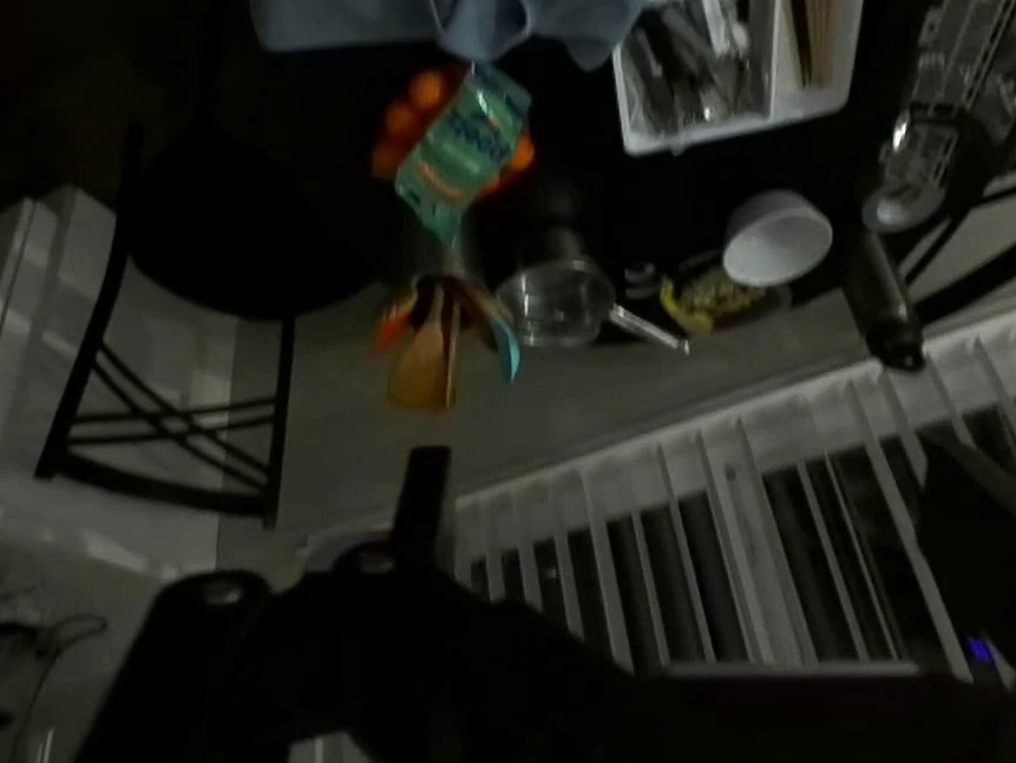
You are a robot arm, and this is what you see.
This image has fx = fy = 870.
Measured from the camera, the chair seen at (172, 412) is 1.9m away.
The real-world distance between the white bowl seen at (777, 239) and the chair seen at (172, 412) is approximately 1.3m.
